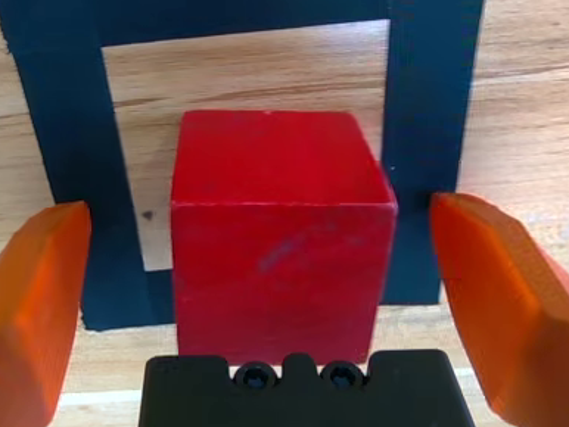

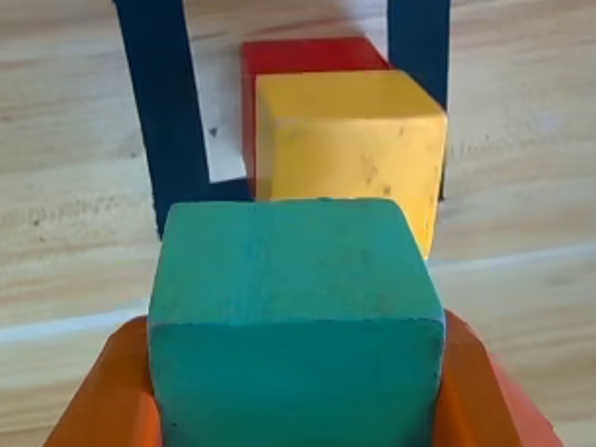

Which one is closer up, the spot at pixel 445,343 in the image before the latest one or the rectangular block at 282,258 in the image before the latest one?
The rectangular block at 282,258 in the image before the latest one.
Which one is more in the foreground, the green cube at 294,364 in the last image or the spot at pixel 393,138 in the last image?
The green cube at 294,364 in the last image.
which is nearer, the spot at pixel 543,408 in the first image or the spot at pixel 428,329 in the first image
The spot at pixel 543,408 in the first image.
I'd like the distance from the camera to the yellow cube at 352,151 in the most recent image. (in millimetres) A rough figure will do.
181 millimeters.
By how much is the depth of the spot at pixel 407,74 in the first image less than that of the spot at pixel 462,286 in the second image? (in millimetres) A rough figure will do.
169 millimeters.
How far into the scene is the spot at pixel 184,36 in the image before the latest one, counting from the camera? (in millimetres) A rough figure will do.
123 millimeters.
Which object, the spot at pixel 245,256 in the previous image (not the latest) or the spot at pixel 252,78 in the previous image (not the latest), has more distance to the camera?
The spot at pixel 252,78 in the previous image (not the latest).
